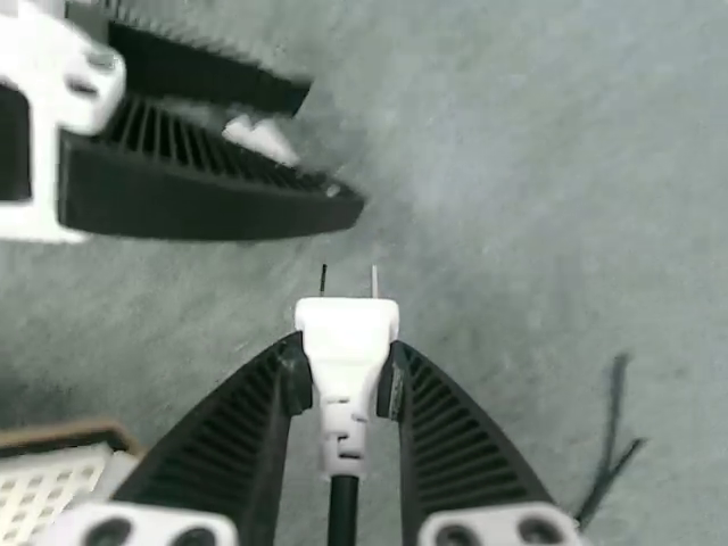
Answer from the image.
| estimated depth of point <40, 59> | 0.091 metres |
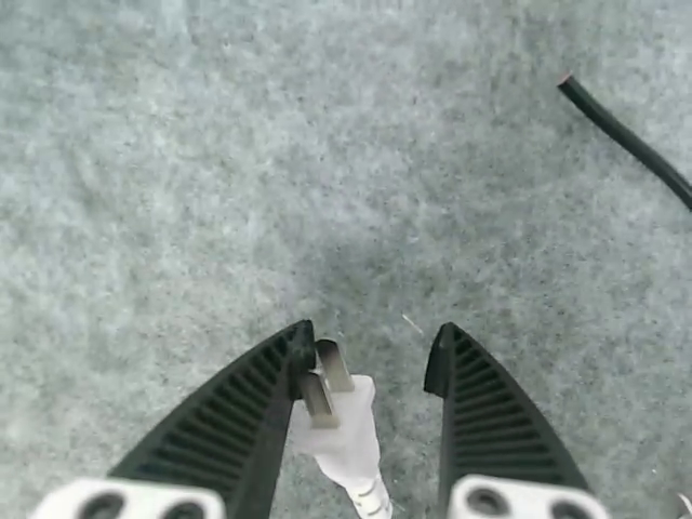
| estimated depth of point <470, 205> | 0.141 metres |
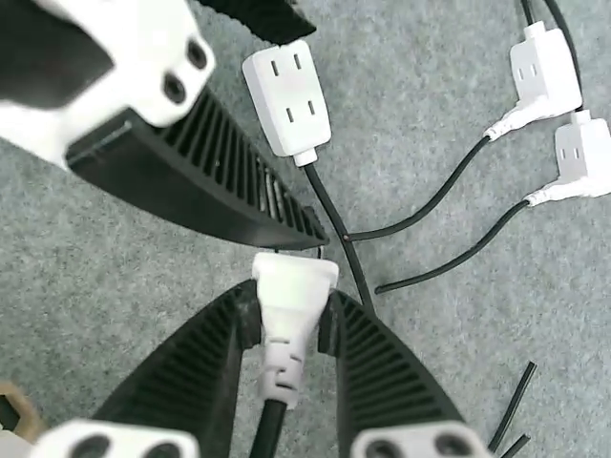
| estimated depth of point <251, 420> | 0.237 metres |
